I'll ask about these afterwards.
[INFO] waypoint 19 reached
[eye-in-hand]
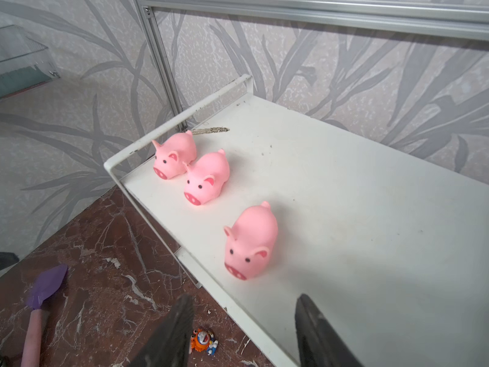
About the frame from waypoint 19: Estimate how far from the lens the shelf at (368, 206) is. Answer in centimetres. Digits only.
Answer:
17.0
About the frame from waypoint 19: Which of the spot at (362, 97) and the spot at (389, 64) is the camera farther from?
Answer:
spot at (362, 97)
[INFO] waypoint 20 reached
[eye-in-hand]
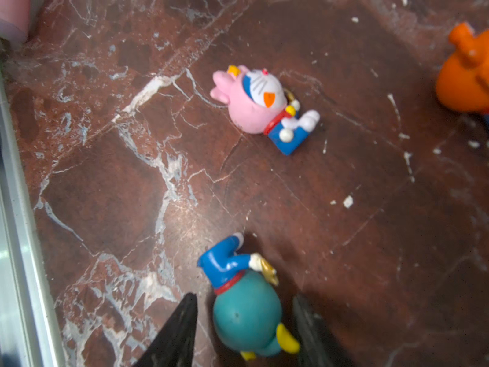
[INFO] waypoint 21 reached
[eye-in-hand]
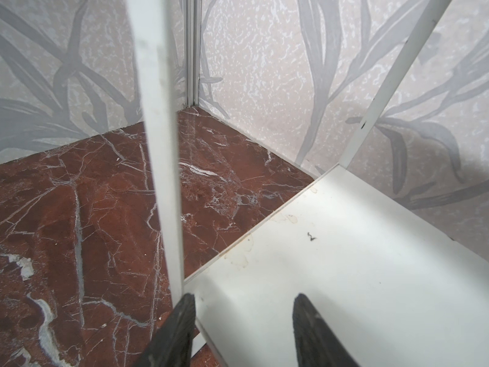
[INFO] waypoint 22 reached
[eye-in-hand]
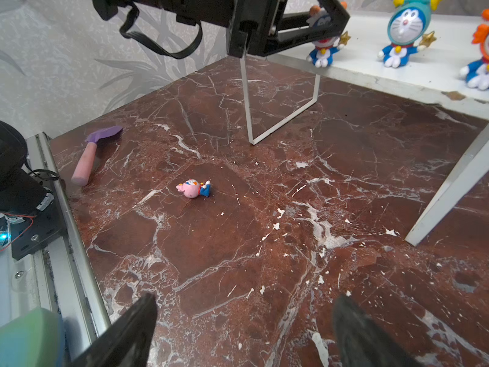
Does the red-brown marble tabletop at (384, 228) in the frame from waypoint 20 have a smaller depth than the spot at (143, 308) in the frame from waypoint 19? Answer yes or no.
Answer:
yes
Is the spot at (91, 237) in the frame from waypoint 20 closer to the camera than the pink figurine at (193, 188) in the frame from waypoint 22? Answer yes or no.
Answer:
yes
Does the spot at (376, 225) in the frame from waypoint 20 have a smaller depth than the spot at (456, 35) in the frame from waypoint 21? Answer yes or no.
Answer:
yes
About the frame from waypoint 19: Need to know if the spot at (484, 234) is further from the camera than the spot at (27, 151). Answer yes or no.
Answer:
no
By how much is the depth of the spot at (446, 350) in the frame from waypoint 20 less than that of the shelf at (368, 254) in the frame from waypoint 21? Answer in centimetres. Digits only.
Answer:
6.8
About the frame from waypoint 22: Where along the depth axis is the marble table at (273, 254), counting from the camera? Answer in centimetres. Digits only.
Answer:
26.4
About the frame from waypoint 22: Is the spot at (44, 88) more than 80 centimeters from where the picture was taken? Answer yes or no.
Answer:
no
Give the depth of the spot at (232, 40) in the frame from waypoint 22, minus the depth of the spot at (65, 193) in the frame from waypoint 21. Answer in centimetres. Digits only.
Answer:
-17.8
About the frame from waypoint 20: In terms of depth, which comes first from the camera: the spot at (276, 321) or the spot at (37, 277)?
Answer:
spot at (276, 321)
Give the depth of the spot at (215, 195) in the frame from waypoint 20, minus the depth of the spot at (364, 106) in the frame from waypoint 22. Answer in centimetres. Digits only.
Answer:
-33.2
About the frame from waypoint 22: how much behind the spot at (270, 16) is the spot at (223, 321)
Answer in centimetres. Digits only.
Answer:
6.4
